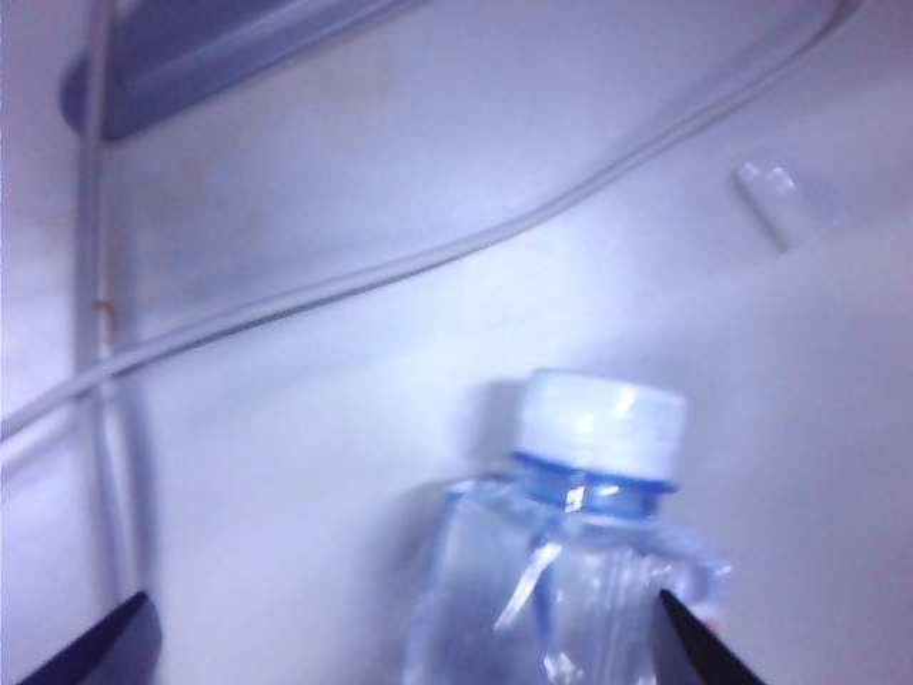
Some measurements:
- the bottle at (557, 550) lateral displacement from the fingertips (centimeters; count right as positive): +2.5
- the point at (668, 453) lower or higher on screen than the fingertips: higher
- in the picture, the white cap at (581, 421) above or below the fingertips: above
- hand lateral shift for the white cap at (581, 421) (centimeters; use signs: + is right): +3.0
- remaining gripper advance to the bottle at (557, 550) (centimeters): 1.9
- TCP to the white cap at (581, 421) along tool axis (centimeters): 3.4
